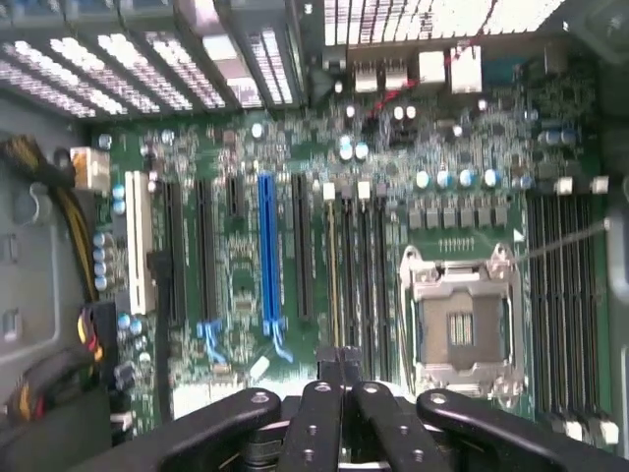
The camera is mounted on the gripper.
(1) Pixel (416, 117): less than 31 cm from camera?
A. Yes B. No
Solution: A
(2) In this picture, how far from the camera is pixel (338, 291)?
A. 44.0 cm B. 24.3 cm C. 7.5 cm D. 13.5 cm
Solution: B
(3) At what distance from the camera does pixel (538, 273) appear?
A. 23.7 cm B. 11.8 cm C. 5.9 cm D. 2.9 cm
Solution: A
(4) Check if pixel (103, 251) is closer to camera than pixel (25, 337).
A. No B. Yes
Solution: A
